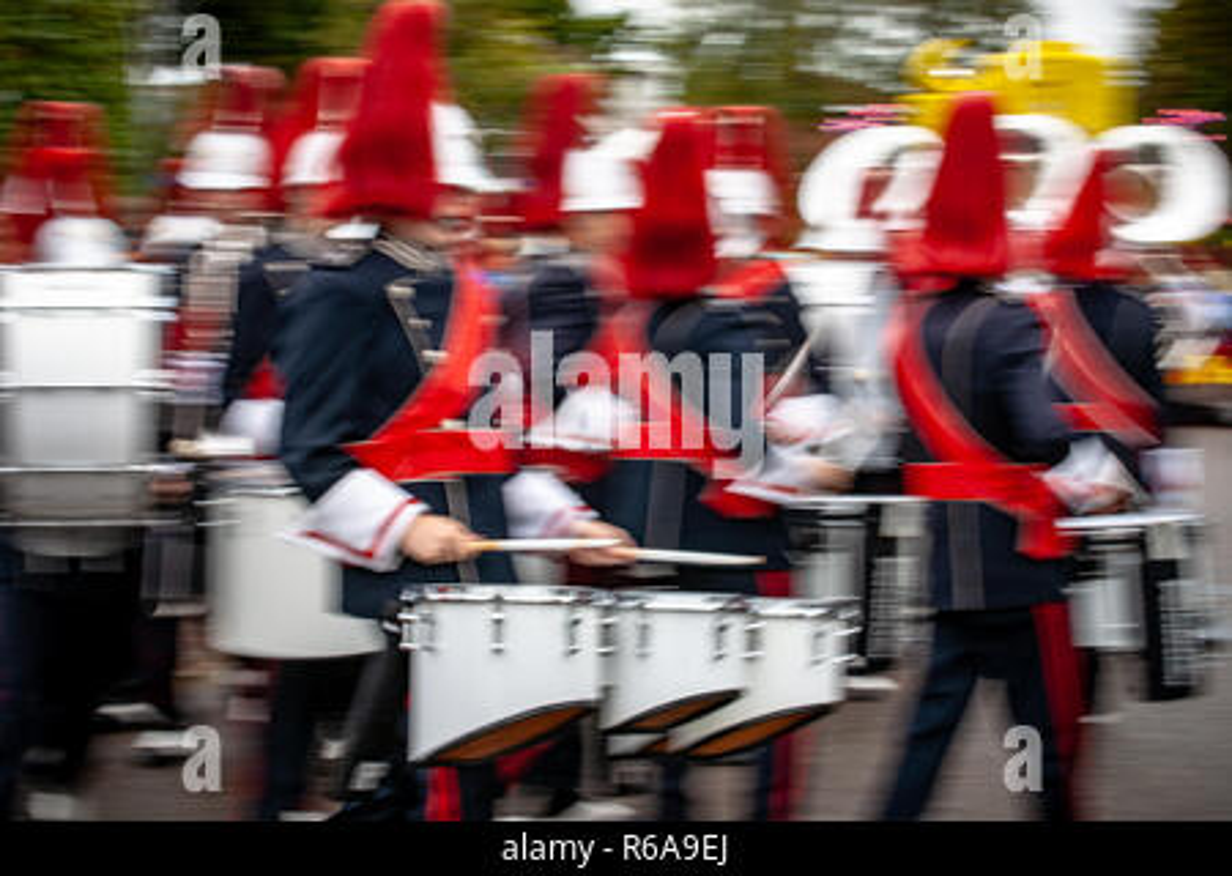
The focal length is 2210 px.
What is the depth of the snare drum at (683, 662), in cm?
463.3
